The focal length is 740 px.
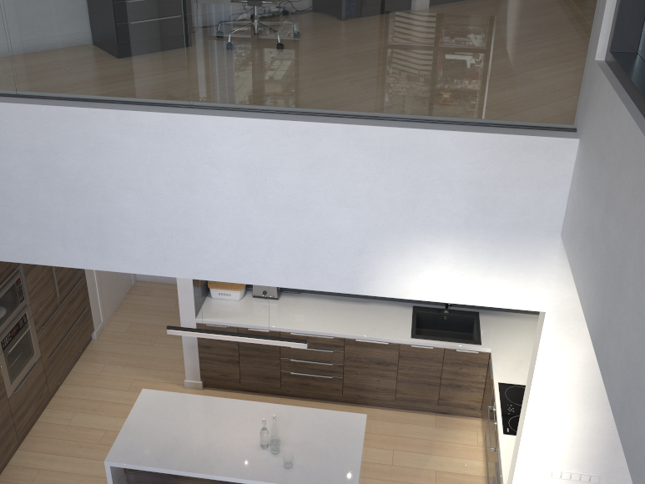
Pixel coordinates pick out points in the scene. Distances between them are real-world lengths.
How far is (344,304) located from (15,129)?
12.5 feet

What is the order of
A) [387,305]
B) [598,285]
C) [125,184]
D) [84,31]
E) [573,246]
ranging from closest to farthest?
[598,285] < [573,246] < [84,31] < [125,184] < [387,305]

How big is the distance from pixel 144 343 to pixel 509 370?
3.85 m

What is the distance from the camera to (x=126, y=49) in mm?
3910

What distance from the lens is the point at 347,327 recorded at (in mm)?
6830

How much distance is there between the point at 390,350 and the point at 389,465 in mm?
998

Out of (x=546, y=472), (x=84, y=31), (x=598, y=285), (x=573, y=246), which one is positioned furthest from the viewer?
(x=546, y=472)

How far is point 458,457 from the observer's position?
21.7 ft

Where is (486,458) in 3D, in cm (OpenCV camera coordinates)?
(138, 182, 630)

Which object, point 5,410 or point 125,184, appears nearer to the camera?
point 125,184

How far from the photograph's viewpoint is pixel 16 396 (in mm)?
6404

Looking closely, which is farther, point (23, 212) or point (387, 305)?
point (387, 305)

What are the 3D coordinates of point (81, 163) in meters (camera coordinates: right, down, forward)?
(-1.37, -0.45, 4.17)

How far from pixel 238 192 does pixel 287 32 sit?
0.93 meters

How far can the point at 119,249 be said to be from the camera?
4.43m

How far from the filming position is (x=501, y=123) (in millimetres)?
3826

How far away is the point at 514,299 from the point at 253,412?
2517mm

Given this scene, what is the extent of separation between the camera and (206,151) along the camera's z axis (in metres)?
4.03

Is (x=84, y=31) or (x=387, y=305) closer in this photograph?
(x=84, y=31)

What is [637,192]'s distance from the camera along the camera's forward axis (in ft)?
8.81

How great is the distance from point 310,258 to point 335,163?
0.62 m

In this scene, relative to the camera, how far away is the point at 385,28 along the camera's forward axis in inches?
144

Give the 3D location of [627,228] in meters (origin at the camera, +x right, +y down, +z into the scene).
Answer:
(1.14, -0.05, 2.78)
